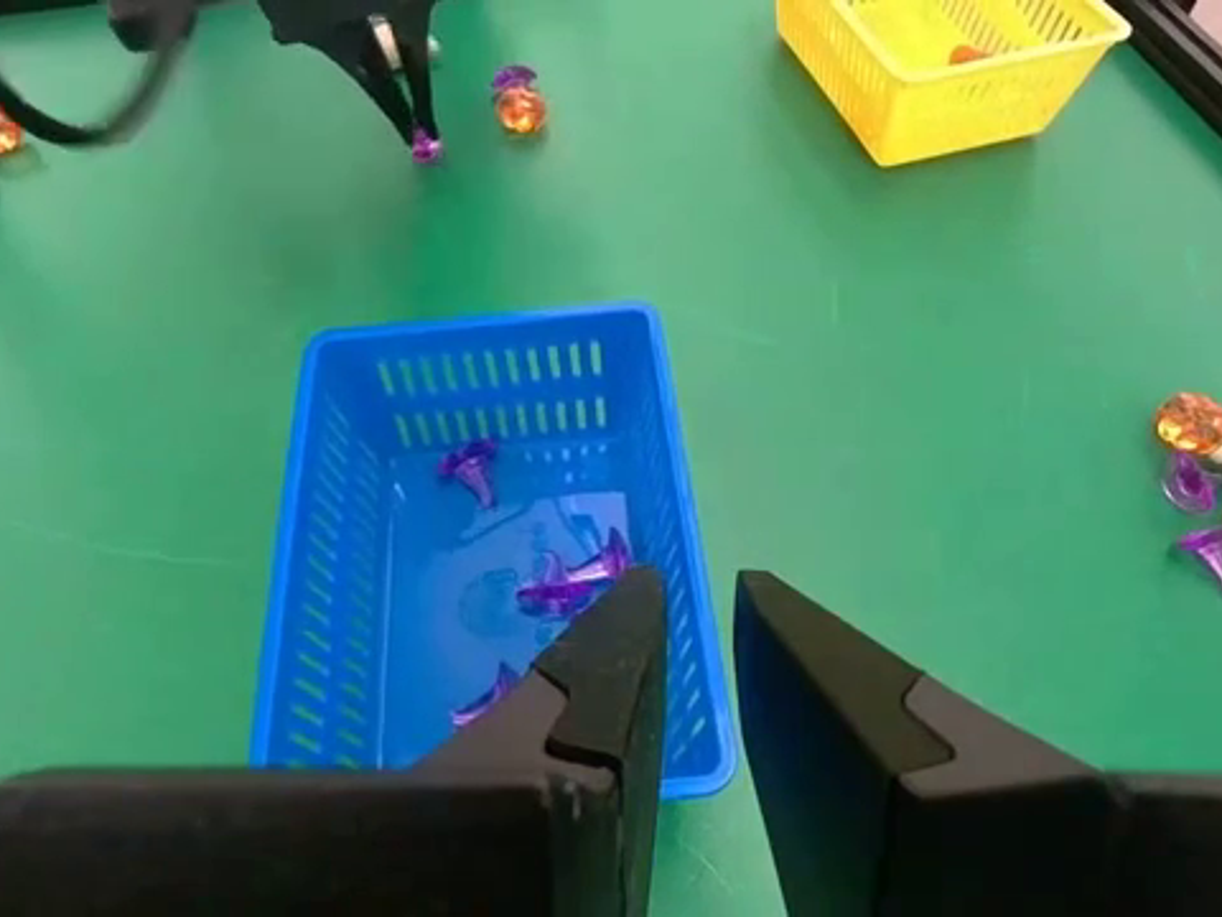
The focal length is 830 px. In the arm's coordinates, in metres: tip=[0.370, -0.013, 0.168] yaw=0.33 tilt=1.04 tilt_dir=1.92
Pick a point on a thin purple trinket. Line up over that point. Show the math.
Thin purple trinket: pixel (1190, 482)
Where the gripper would land: (690, 808)
Offset right in the picture ≈ 0.185 m
Offset up in the picture ≈ 0.124 m
Picture right, in the arm's axes = (cos(yaw), sin(yaw)) = (cos(0.33), sin(0.33)) = (0.946, 0.324)
Picture up, in the arm's axes = (-sin(yaw), cos(yaw)) = (-0.324, 0.946)
Move = offset right · picture right + offset up · picture up = 0.185 · (0.946, 0.324) + 0.124 · (-0.324, 0.946) = (0.135, 0.177) m
New position = tip + move = (0.370, -0.013) + (0.135, 0.177) = (0.505, 0.164) m
Length of the move = √(0.135² + 0.177²) = 0.223 m
Lined up to begin with (within 0.02 m)? 0.223 ≥ 0.02, so no
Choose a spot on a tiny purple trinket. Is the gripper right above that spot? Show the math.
Tiny purple trinket: pixel (467, 467)
Where the gripper would land: (690, 808)
Offset right in the picture ≈ -0.072 m
Offset up in the picture ≈ 0.127 m
Picture right, in the arm's axes = (cos(yaw), sin(yaw)) = (cos(0.33), sin(0.33)) = (0.946, 0.324)
Picture up, in the arm's axes = (-sin(yaw), cos(yaw)) = (-0.324, 0.946)
Move = offset right · picture right + offset up · picture up = -0.072 · (0.946, 0.324) + 0.127 · (-0.324, 0.946) = (-0.109, 0.097) m
New position = tip + move = (0.370, -0.013) + (-0.109, 0.097) = (0.261, 0.084) m
Length of the move = √((-0.109)² + 0.097²) = 0.146 m
Lined up (within 0.02 m)? 0.146 ≥ 0.02, so no
